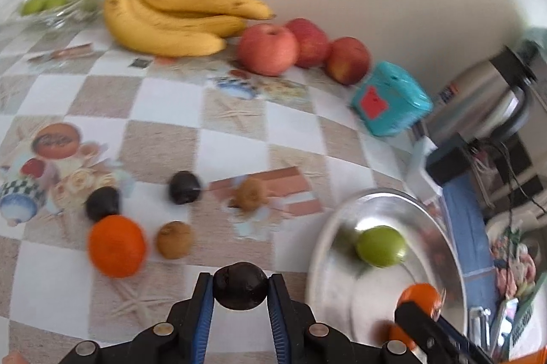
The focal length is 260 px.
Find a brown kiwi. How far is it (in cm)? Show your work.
Location: (173, 238)
Edge pixels: (154, 240), (194, 240)
Size in the image = 194 − 154 = 40 px
Real size ≈ 2.6 cm
Depth = focal length × real size / size in the image = 260 × 2.6 / 40 = 16.9 cm
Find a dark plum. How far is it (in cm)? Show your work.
Location: (240, 286)
Edge pixels: (241, 261), (241, 310)
Size in the image = 310 − 261 = 49 px
Real size ≈ 2.3 cm
Depth = focal length × real size / size in the image = 260 × 2.3 / 49 = 12.2 cm
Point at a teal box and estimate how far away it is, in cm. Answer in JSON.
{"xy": [390, 100], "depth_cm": 26.5}
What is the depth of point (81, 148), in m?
0.190
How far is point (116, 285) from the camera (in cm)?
15.9
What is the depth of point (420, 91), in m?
0.256
